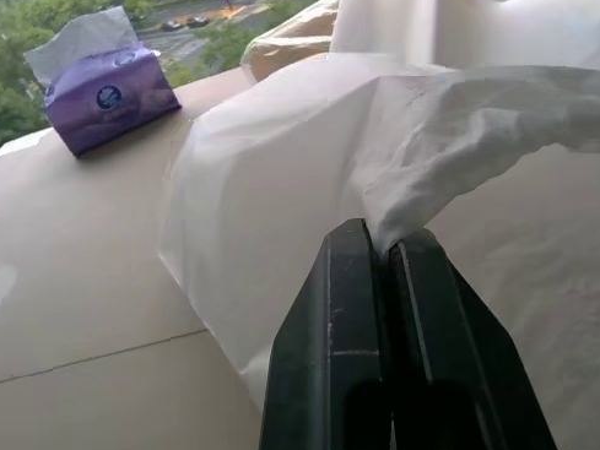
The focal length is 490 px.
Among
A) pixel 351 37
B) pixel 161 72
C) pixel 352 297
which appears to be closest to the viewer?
pixel 352 297

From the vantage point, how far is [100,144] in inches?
19.30

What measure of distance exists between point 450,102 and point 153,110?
441 mm

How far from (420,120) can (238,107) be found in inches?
4.65

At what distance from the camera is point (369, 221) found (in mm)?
82

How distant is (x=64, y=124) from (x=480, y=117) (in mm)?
457

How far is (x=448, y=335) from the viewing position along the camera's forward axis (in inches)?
2.45

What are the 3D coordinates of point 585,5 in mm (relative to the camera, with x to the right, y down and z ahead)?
(207, -159, 325)

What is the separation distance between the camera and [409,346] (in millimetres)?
63

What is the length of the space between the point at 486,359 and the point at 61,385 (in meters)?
0.240

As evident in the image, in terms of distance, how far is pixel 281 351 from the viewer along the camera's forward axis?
65 millimetres

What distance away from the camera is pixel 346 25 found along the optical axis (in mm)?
345

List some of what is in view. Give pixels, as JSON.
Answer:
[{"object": "bag", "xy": [304, 150]}]

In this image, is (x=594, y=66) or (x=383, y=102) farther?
(x=594, y=66)

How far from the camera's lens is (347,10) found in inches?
13.96

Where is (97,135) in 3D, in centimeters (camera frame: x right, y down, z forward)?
(-19.8, -8.8, 47.8)

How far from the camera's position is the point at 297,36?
0.382 meters

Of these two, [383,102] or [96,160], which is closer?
[383,102]
